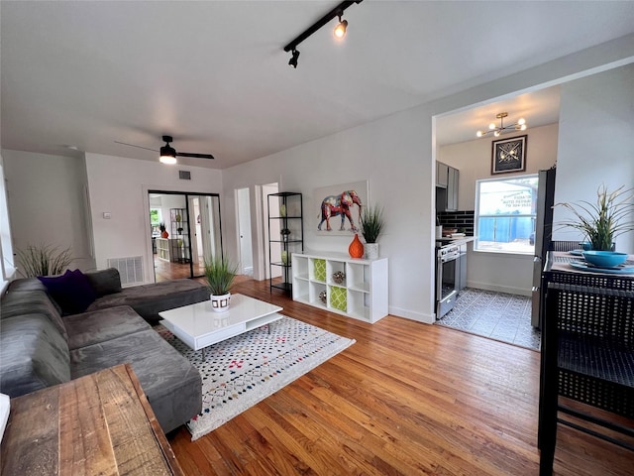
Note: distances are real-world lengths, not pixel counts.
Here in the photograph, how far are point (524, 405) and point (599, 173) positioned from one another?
224cm

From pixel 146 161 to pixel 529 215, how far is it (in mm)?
6888

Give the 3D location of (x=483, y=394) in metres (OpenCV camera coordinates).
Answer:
(1.22, 1.14, 1.89)

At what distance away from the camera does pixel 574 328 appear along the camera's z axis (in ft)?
4.38

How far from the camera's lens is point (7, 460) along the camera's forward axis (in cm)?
63

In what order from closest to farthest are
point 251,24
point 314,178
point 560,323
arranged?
point 560,323 < point 251,24 < point 314,178

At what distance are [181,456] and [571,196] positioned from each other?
381 cm

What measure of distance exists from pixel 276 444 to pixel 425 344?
173cm

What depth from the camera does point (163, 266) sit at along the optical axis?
7.08m

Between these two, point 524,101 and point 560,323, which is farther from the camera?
point 524,101

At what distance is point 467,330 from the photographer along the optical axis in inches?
114

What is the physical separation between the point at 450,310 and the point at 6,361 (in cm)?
394

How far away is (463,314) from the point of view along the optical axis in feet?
11.0

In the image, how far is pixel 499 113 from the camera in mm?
3383

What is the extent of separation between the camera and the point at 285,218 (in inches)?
184

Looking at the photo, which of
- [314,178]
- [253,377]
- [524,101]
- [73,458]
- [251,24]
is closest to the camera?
[73,458]

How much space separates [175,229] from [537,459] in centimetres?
685

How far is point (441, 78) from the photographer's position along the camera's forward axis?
7.88ft

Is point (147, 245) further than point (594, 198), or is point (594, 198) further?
point (147, 245)

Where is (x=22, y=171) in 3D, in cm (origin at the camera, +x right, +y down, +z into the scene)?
(-492, -112, 431)

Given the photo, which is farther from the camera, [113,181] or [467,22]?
[113,181]

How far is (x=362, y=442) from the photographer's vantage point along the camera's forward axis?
4.97ft

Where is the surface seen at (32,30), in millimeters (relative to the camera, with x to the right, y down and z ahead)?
(-1796, -1309, 1629)
